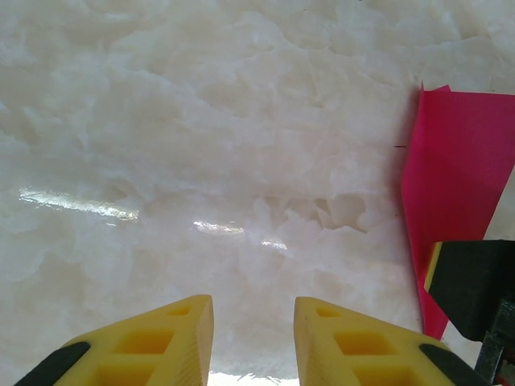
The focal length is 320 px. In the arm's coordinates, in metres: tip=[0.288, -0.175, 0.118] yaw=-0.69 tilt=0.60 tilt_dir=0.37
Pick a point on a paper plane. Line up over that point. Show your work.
Paper plane: at (454, 185)
Where the gripper would land: (199, 260)
Error right in the image ≈ 0.198 m
Error up in the image ≈ 0.053 m
Image right, in the arm's axes = (cos(yaw), sin(yaw)) = (cos(-0.69), sin(-0.69)) = (0.771, -0.637)
Image up, in the arm's axes = (-sin(yaw), cos(yaw)) = (0.637, 0.771)
Move = error right × image right + error up × image up = 0.198 × (0.771, -0.637) + 0.053 × (0.637, 0.771) = (0.186, -0.085) m
Target = tip + move = (0.288, -0.175) + (0.186, -0.085) = (0.474, -0.260) m
Length of the move = √(0.186² + (-0.085)²) = 0.205 m
Lined up already (within 0.02 m)? 0.205 ≥ 0.02, so no
